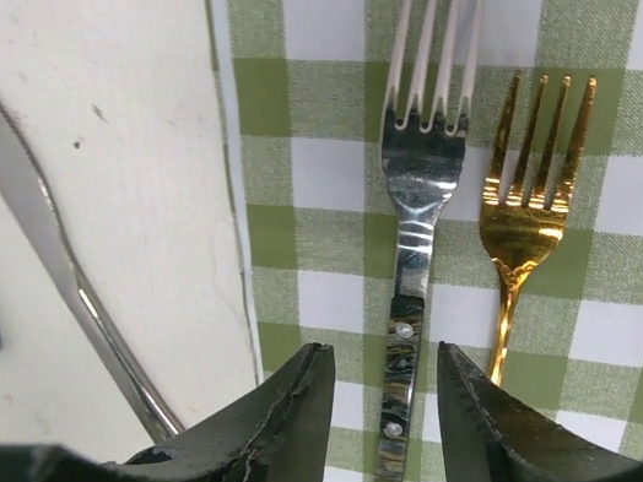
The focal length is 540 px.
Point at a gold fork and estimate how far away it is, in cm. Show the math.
Position in the image: (524, 217)
Endpoints: (481, 216), (563, 235)
Size in pixels = sqrt((563 - 481)^2 + (235 - 216)^2) = 84 px
True size: about 2.6 cm
Depth = focal length * true size / size in pixels = 540 * 2.6 / 84 = 16.7 cm
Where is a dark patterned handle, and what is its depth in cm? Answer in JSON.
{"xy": [409, 306], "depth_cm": 18.6}
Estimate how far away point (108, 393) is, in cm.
25.2
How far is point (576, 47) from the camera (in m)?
0.15
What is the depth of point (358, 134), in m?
0.17
